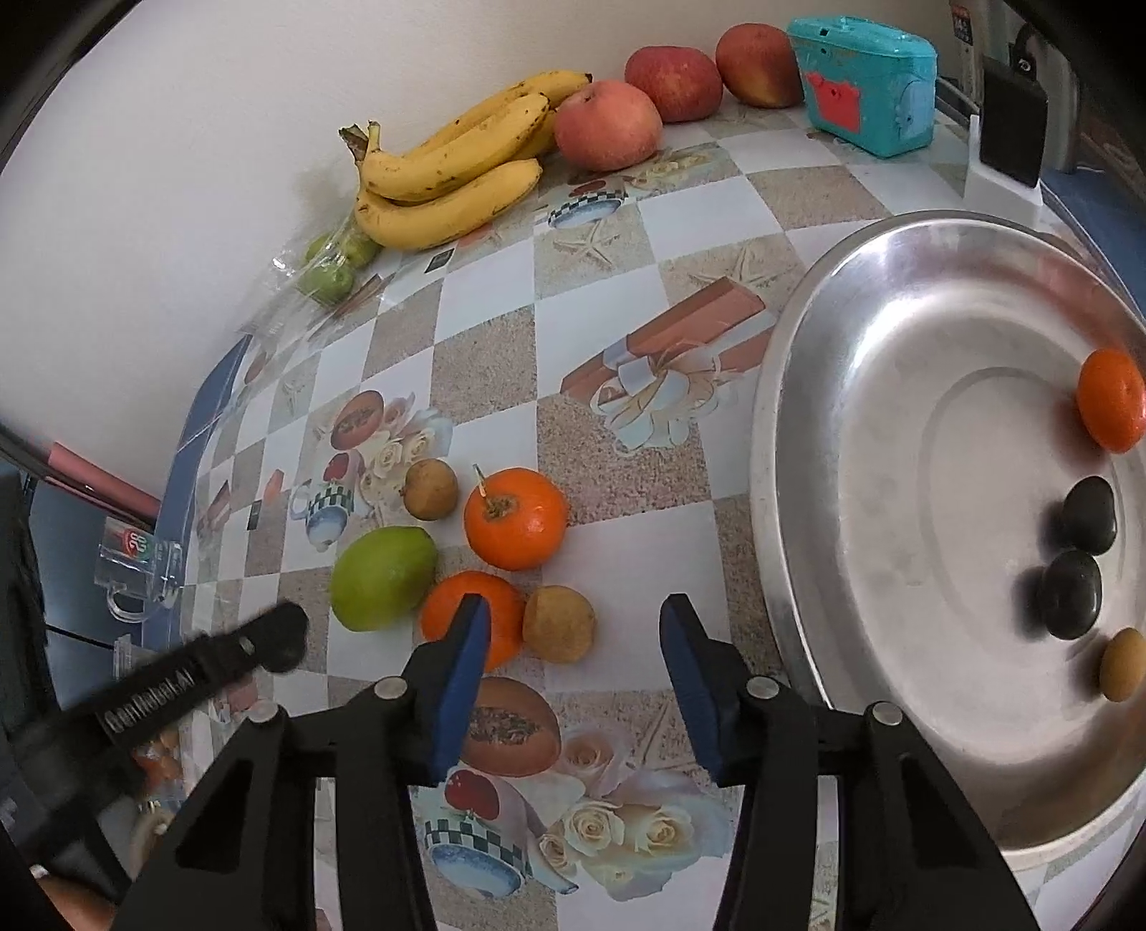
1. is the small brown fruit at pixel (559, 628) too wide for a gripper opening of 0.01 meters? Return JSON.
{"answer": true}
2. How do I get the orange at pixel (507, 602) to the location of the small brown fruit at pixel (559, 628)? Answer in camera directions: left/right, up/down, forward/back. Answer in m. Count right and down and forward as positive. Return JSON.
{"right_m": 0.018, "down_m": 0.005, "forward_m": -0.012}
